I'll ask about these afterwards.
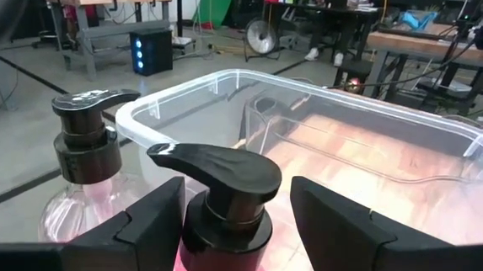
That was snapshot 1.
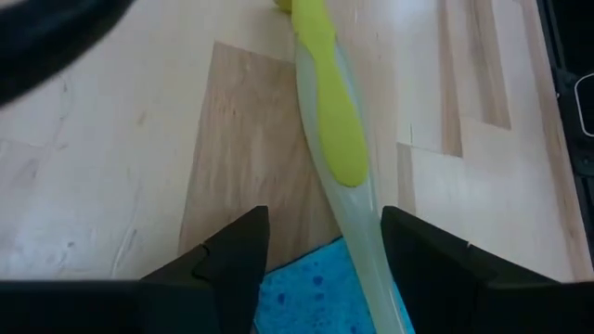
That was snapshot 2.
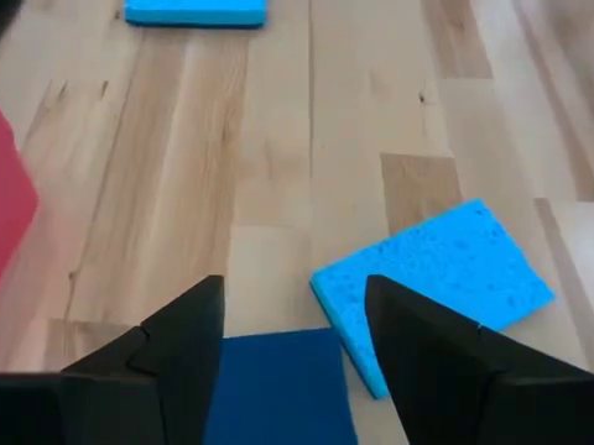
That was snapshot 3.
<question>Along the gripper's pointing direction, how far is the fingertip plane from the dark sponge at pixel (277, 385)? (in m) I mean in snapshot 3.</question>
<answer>0.037</answer>
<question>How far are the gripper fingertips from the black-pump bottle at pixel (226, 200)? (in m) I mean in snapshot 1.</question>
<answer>0.024</answer>
